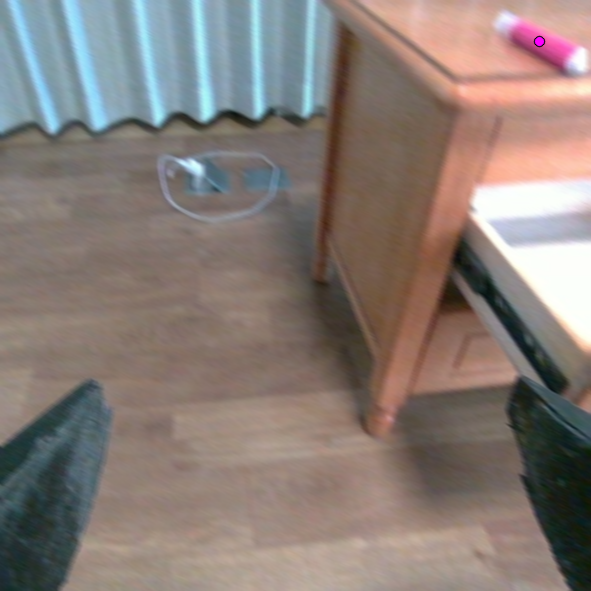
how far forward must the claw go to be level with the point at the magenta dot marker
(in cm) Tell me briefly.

Around 36.7 cm forward.

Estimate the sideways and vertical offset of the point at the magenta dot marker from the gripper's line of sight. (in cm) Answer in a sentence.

The move is 22.2 cm to the right and 5.3 cm up.

